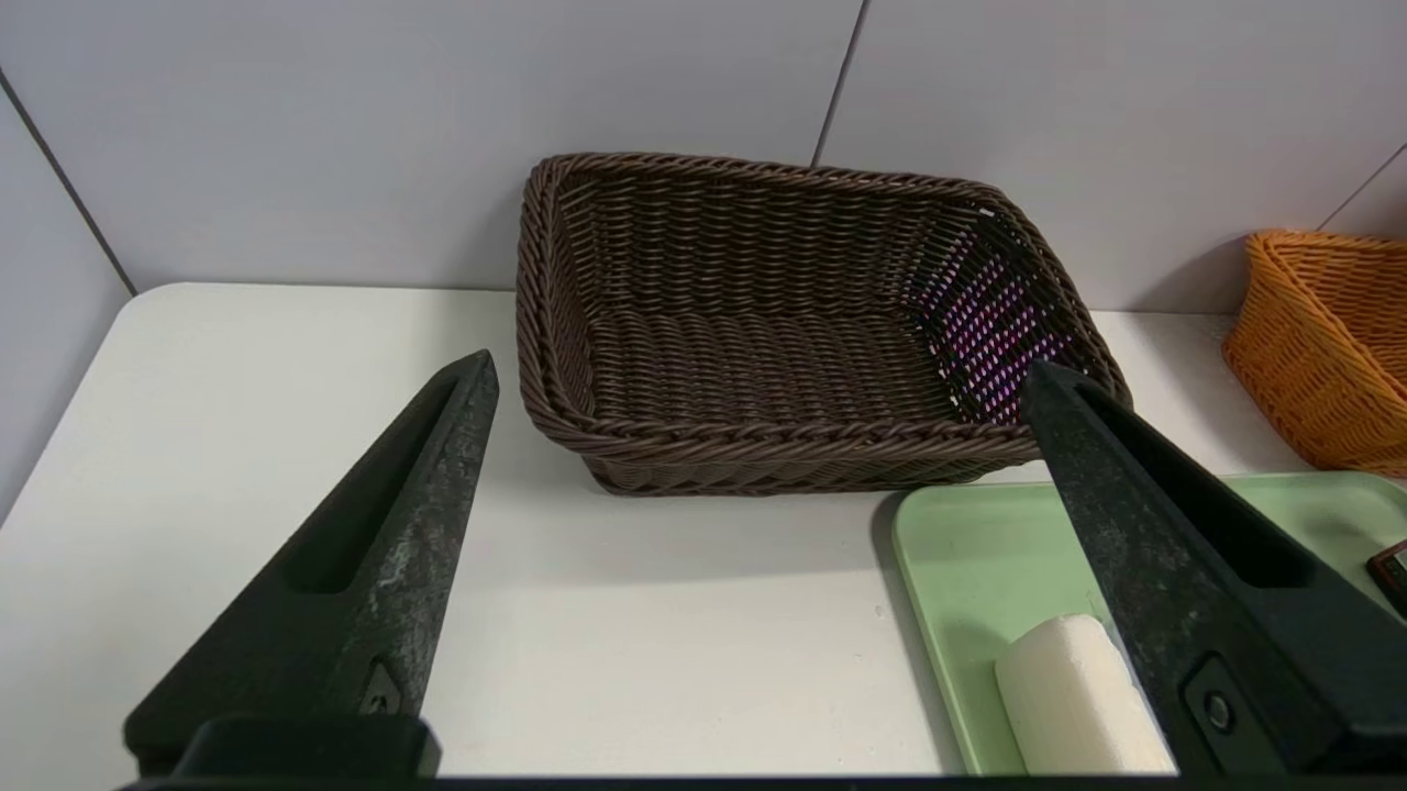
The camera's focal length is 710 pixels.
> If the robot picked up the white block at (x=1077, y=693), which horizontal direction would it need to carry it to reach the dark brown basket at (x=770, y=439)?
left
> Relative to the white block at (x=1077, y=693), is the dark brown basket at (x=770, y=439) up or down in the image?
up
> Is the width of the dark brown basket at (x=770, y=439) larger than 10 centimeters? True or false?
true
